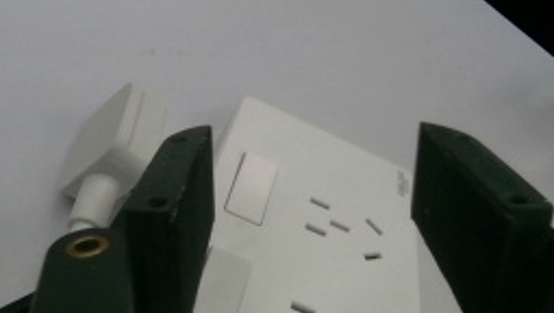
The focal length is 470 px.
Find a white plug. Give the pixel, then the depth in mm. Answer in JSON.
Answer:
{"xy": [116, 144], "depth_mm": 144}

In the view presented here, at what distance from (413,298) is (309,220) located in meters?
0.04

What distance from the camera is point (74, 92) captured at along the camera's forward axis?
19.5 centimetres

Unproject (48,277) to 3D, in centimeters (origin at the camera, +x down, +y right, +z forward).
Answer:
(1.6, -3.0, 6.1)

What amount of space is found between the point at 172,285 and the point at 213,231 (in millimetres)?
76

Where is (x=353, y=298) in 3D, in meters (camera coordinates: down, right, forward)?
(0.046, 0.025, 0.156)

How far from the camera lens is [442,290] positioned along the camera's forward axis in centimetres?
20.8

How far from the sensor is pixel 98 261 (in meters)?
0.06

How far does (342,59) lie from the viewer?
0.30 metres

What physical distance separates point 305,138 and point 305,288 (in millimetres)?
68

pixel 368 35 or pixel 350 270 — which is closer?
pixel 350 270

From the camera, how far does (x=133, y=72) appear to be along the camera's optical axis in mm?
216

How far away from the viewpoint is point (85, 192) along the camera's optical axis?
0.14 metres

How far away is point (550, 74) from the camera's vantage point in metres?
0.44

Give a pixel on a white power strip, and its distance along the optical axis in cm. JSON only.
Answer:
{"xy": [318, 255], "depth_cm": 16.1}

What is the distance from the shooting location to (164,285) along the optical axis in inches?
2.92

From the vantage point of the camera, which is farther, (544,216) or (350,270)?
(350,270)

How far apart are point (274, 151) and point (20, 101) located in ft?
0.33

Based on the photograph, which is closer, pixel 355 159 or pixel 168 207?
pixel 168 207
